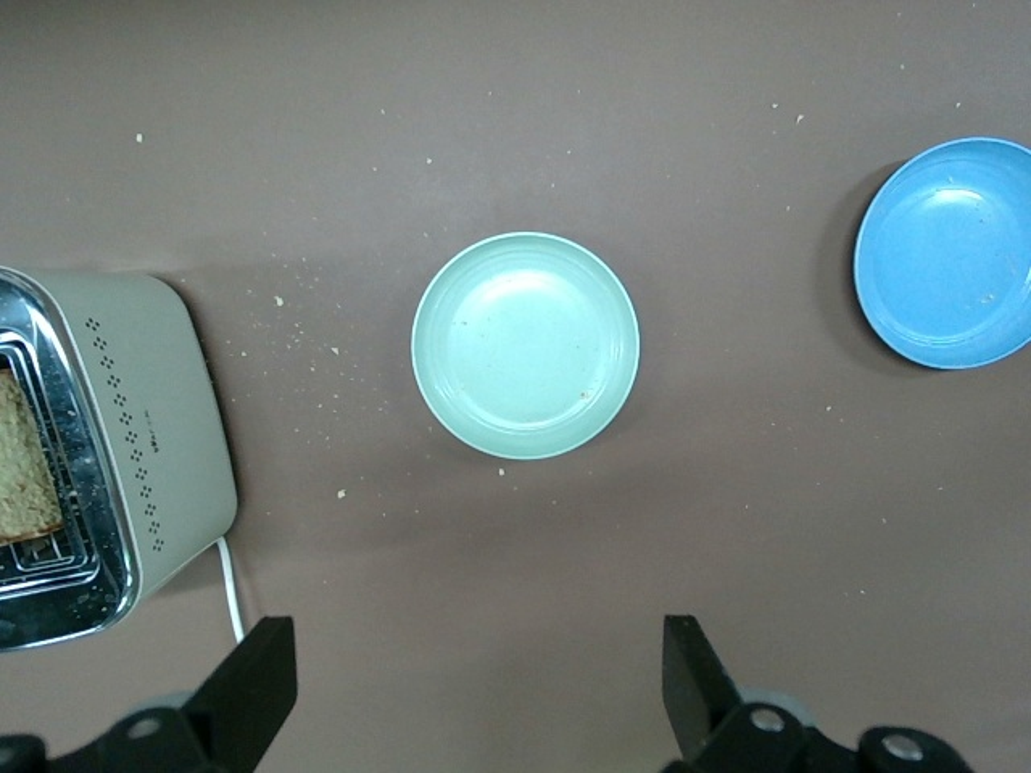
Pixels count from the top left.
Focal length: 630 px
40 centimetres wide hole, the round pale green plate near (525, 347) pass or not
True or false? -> True
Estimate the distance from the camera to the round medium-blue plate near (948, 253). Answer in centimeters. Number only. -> 54.9
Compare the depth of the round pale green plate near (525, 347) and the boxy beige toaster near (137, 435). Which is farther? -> round pale green plate
